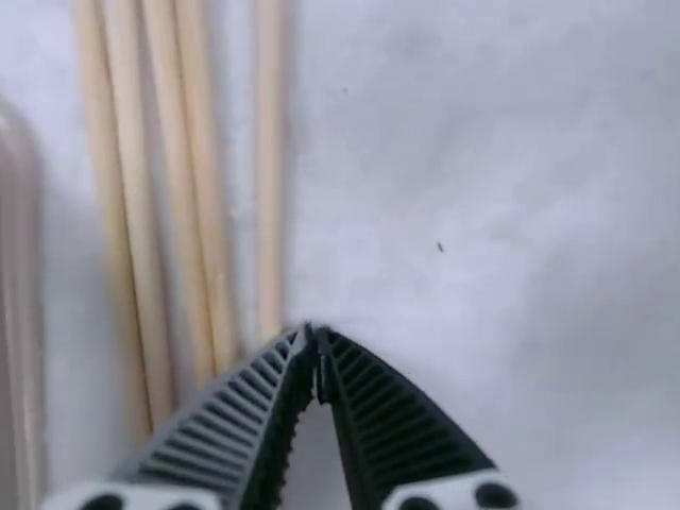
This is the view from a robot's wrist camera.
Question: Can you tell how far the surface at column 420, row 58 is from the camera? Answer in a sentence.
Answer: The camera sees the surface at column 420, row 58 at a depth of 9.6 cm.

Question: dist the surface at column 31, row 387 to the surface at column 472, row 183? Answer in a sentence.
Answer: The 3D distance between the surface at column 31, row 387 and the surface at column 472, row 183 comes to 12.1 cm.

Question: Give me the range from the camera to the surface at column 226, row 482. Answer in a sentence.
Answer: The depth of the surface at column 226, row 482 is 10.5 cm.

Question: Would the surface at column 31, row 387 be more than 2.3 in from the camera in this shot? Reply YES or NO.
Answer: YES

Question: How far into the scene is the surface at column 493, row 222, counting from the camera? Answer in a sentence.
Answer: The distance between the lens and the surface at column 493, row 222 is 10.8 cm.

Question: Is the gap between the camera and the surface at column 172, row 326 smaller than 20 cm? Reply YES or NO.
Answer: YES

